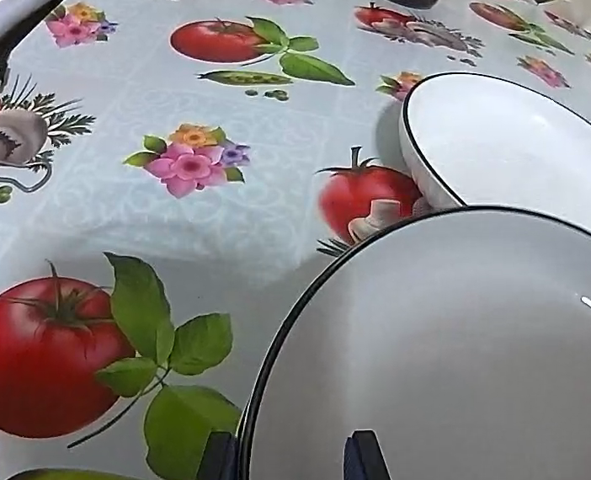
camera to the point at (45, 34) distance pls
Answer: roughly 31.3 centimetres
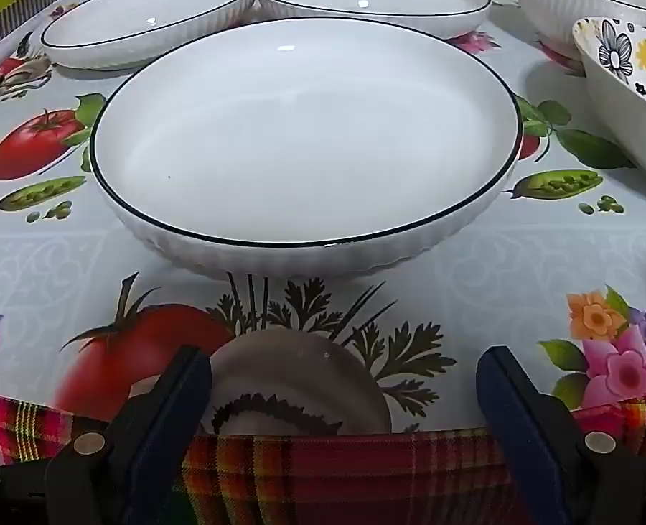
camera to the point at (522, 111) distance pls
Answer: roughly 21.6 centimetres
